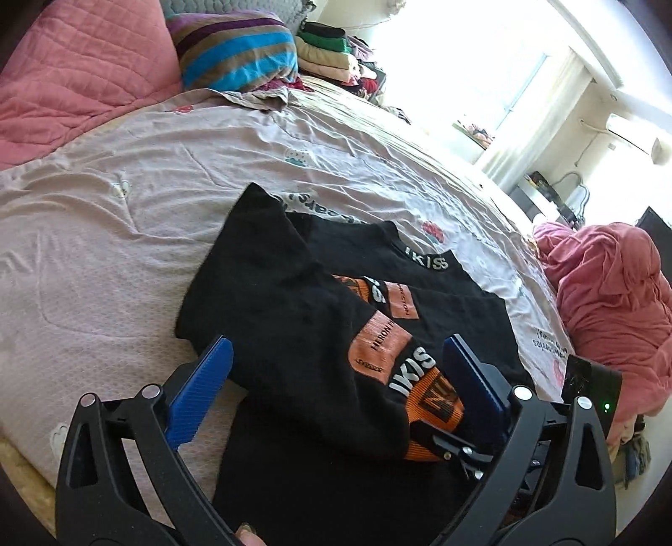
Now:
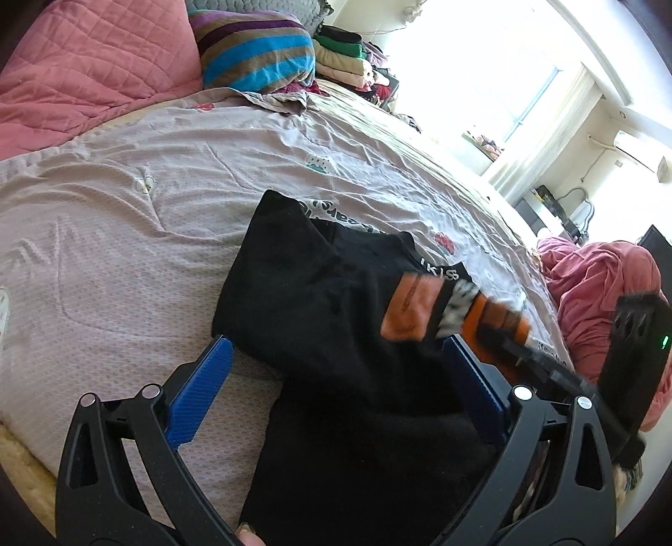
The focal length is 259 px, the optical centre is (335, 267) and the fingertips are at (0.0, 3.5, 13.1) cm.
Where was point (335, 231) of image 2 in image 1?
[311, 223]
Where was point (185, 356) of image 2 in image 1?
[153, 355]
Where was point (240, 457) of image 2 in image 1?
[207, 457]
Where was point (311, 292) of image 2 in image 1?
[285, 287]
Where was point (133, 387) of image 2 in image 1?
[105, 387]
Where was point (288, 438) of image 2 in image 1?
[253, 438]
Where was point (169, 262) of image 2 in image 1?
[140, 263]
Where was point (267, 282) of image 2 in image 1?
[239, 279]
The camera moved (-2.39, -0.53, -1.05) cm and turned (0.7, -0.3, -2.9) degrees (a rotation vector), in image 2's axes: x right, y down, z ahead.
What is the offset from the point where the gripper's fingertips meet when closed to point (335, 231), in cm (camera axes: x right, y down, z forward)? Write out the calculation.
In image 1: (311, 223)
Lens distortion: small
Without the rotation = (311, 223) rotated by (-0.7, 0.3, 2.9) degrees = (315, 225)
Shift in x = 315 - 335 = -20 px
Pixels from centre = 315 - 335 = -20 px
Depth = (focal length · move right - pixels from centre · move ahead) / shift = (259 · (-2.39) - (-20) · (-1.05)) / (-20) = (-619.01 - 21) / (-20) = -640.01 / (-20) = 32.0 cm
Right of the camera ≈ 0.0 cm
Down from the camera ≈ -4.6 cm
From the fingertips = (right, down, depth) - fingertips = (0.0, -4.6, 32.0) - (0.0, 3.5, 13.1) = (0.0, -8.1, 18.9) cm
If I closed now, would that point be between the fingertips? no
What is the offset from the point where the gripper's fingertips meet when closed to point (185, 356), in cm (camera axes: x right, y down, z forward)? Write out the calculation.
In image 1: (153, 355)
Lens distortion: too large to triangulate
Depth ≈ 14.6 cm
Right of the camera ≈ -10.1 cm
Down from the camera ≈ 6.0 cm
From the fingertips = (right, down, depth) - fingertips = (-10.1, 6.0, 14.6) - (0.0, 3.5, 13.1) = (-10.1, 2.5, 1.5) cm
If I closed now, would that point be between the fingertips? no
